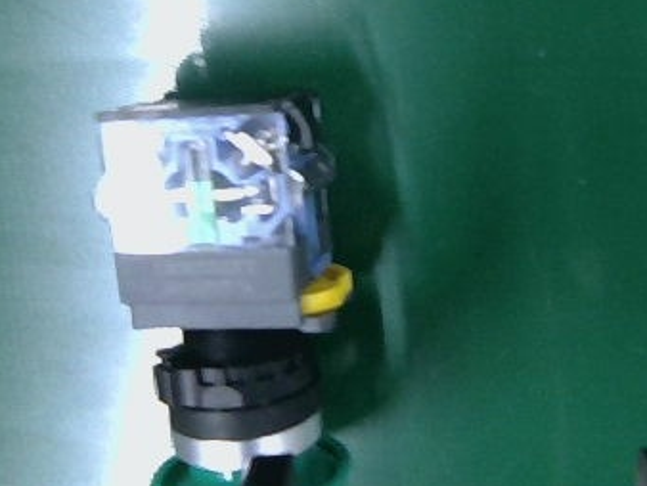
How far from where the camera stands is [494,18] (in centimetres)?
16.0

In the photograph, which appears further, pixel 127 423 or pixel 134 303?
pixel 127 423

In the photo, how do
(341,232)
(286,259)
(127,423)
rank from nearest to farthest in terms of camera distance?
(286,259) → (341,232) → (127,423)

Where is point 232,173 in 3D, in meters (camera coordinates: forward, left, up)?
(0.156, 0.016, 0.012)

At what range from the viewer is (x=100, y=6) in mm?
175

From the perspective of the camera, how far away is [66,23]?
177 mm

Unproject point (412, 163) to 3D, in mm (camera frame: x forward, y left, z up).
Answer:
(170, -17, 15)

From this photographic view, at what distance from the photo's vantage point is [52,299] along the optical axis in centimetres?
19.3

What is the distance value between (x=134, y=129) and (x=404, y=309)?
6.2 centimetres

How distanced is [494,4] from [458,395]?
0.253ft

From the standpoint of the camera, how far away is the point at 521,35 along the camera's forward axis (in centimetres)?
16.0

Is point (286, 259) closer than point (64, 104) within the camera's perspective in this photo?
Yes

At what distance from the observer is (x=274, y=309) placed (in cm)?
15.8

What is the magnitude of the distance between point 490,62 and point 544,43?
1.0 centimetres

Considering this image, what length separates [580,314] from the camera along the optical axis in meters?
0.17

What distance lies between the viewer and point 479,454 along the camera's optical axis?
0.18m

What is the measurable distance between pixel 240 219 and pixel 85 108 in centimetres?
4.6

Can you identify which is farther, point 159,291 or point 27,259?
point 27,259

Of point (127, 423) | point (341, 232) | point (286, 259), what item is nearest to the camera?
point (286, 259)

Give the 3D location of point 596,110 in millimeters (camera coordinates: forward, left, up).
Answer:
(160, -50, 25)

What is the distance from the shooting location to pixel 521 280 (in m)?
0.17

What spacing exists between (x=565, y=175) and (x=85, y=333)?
0.10m

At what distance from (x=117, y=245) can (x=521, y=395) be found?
8.3cm
